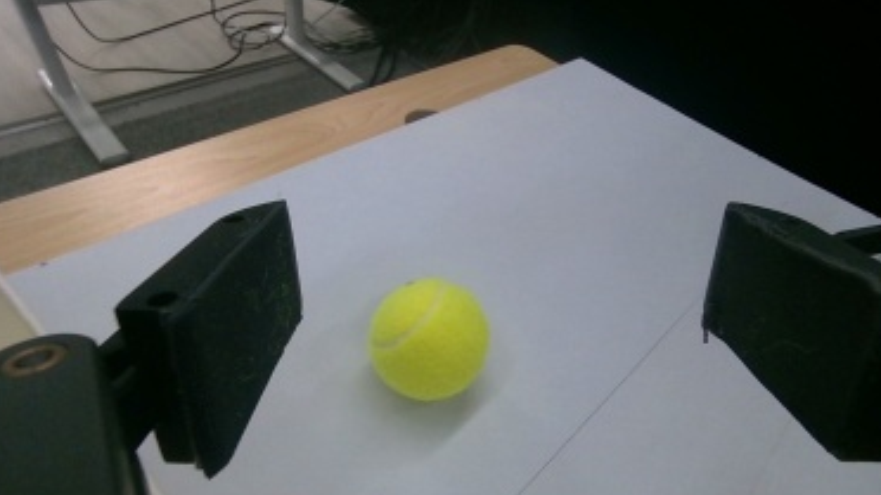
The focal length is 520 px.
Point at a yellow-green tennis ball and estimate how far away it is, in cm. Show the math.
Position in the image: (427, 344)
Edges: (429, 278), (429, 399)
Apparent span = 399 - 278 = 121 px
True span: about 6.3 cm
Depth = focal length * true span / apparent span = 520 * 6.3 / 121 = 27.1 cm
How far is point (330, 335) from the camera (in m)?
0.31
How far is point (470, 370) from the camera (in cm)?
27.1
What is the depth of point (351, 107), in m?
0.54
